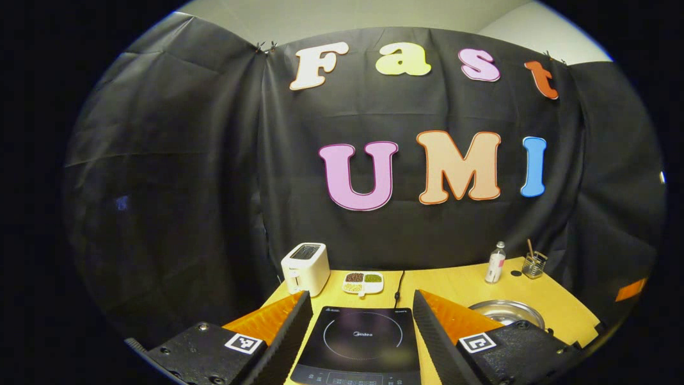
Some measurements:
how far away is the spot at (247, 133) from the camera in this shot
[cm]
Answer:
78.7 cm
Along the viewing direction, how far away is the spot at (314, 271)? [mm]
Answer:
646 mm
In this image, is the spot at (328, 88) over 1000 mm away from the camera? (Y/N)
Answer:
N
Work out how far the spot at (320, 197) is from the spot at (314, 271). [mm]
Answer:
342 mm
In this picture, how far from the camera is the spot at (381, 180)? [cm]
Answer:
77.7 cm
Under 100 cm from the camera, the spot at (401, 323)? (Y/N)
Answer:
Y
